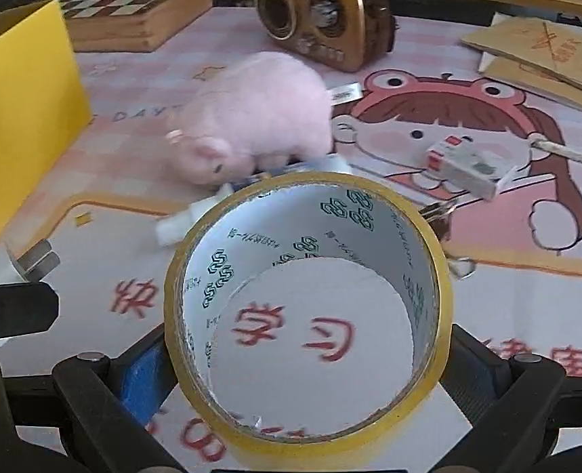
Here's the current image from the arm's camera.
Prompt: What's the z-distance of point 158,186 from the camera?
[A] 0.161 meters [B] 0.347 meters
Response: [B]

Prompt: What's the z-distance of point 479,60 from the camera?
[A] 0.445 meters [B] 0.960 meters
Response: [A]

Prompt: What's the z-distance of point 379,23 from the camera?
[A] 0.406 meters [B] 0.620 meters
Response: [A]

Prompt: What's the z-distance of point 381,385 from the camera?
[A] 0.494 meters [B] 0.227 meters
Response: [B]

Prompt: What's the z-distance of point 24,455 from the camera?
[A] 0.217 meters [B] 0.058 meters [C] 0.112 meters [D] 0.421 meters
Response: [B]

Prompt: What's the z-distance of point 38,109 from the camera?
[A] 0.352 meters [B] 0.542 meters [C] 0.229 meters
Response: [A]

